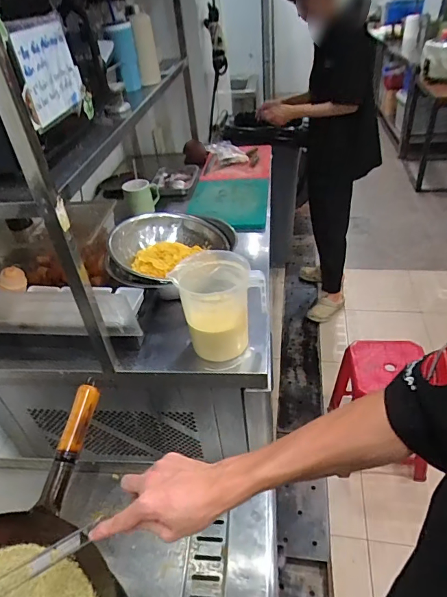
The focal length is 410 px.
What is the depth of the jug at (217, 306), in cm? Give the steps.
Endpoints: (217, 250), (217, 363)
True size: about 25.7 cm
Apparent size = 363 - 250 = 113 px
Depth = focal length * true size / apparent size = 410 * 25.7 / 113 = 93.2 cm
